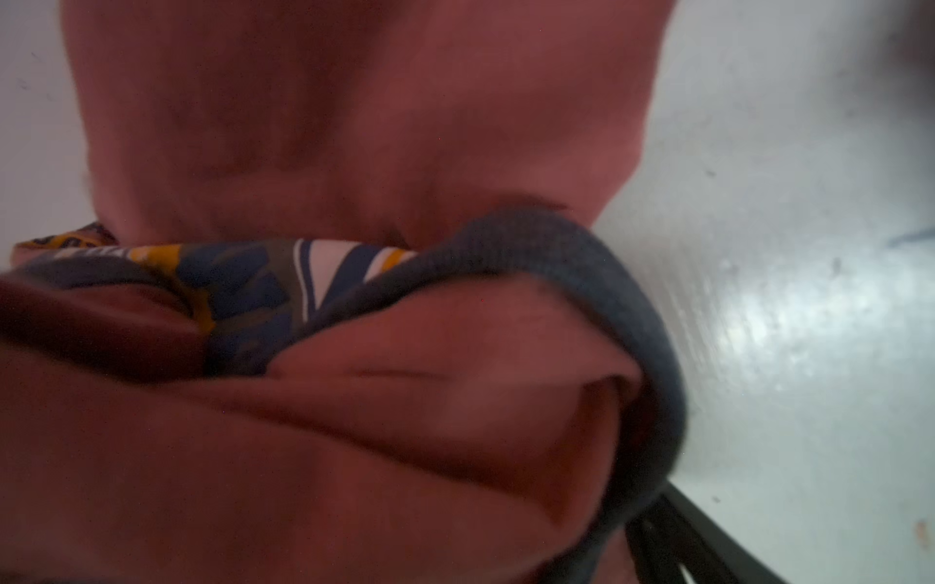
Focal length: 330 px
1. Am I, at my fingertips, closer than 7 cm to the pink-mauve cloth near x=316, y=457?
Yes
